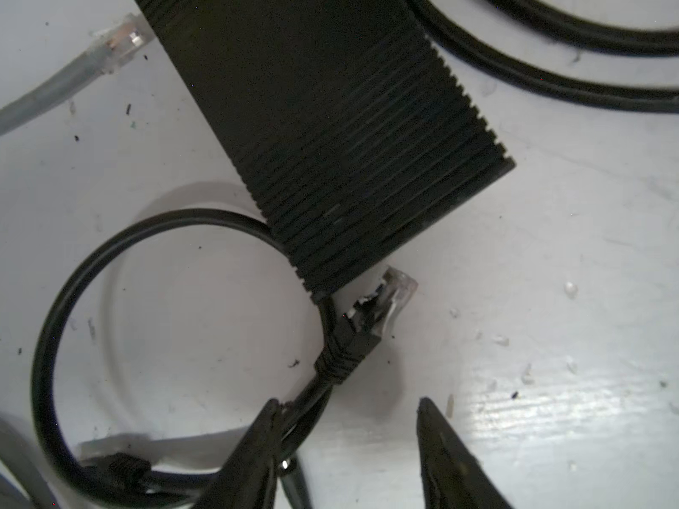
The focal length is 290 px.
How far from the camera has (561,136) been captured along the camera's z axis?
0.305 feet

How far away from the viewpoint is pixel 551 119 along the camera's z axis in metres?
0.093

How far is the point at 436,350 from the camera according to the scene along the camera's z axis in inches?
4.12

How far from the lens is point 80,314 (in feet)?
0.449

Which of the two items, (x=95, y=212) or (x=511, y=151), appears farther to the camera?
(x=95, y=212)

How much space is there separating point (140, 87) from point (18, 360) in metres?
0.139

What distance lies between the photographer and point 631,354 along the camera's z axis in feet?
0.302

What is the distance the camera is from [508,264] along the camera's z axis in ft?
0.322

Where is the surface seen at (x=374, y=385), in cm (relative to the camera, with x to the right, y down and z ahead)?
(1.4, 4.7, 11.0)

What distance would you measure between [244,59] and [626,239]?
13.2 cm

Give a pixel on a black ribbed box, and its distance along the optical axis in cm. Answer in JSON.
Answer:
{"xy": [338, 132], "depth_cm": 8.1}

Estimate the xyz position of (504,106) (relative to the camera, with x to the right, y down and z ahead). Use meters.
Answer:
(0.057, -0.048, 0.096)

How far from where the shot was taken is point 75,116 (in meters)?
0.132

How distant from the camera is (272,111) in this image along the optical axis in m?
0.085

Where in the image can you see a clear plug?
(393,293)

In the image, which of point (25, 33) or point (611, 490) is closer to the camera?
point (611, 490)

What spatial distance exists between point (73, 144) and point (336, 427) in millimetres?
165

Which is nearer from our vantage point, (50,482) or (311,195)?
(311,195)

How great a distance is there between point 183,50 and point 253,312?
88 millimetres
